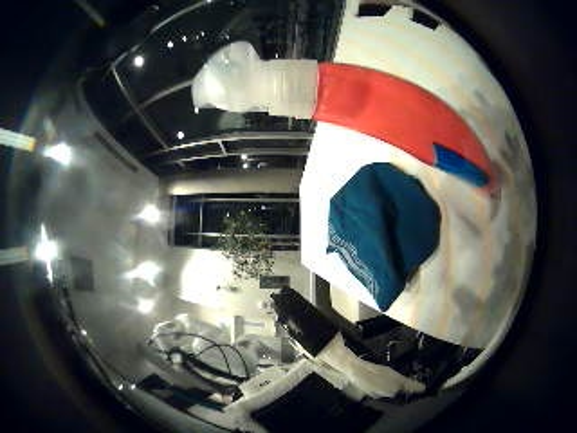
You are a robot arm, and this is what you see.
1. Of the spot at pixel (348,201) and the spot at pixel (211,184), which has the smaller depth?
A: the spot at pixel (348,201) B: the spot at pixel (211,184)
A: the spot at pixel (348,201)
2. Of the spot at pixel (195,244) and the spot at pixel (258,257), which has the smaller depth?
A: the spot at pixel (195,244) B: the spot at pixel (258,257)
B: the spot at pixel (258,257)
3. Of the spot at pixel (244,237) and the spot at pixel (314,219), which has the smaller depth?
A: the spot at pixel (314,219) B: the spot at pixel (244,237)
A: the spot at pixel (314,219)
4. Estimate the camera's range to the spot at pixel (278,269).
A: 2.08 metres B: 9.36 metres C: 5.67 metres D: 3.43 metres
D: 3.43 metres
